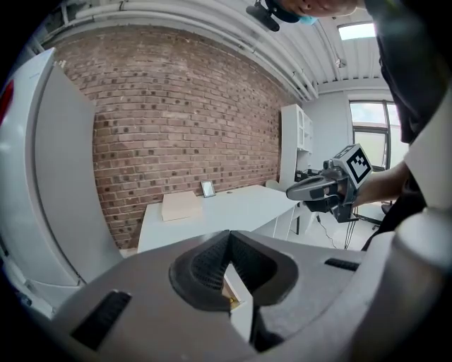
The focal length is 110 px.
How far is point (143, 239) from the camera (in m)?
0.364
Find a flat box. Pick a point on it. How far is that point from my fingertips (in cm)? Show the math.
Where the fingertips would meet: pixel (236, 228), depth ≈ 11.0 cm
Flat box: pixel (179, 207), depth ≈ 57.9 cm
Forward = object depth - fingertip depth = 57.9 - 11.0 = 46.9 cm
Right of the fingertips ≈ -29.3 cm
Down from the fingertips ≈ 11.3 cm
Distance = √(forward² + right² + down²) = √(46.9² + (-29.3)² + 11.3²) = 56.4 cm
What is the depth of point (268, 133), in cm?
137.9
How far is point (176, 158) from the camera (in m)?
0.786
